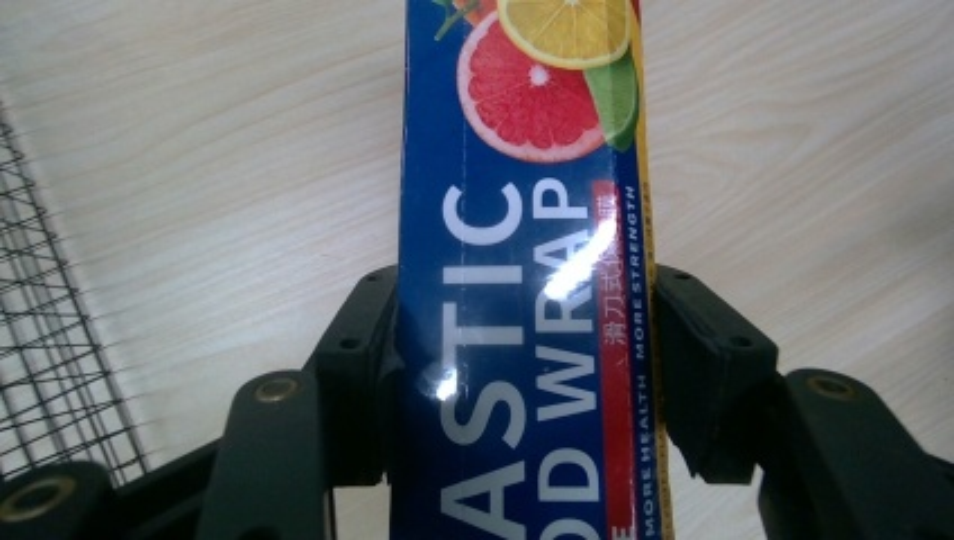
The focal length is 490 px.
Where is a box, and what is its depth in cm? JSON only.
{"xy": [532, 460], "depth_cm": 7.0}
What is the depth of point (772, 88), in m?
0.28
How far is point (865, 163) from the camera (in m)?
0.29
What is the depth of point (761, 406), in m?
0.07
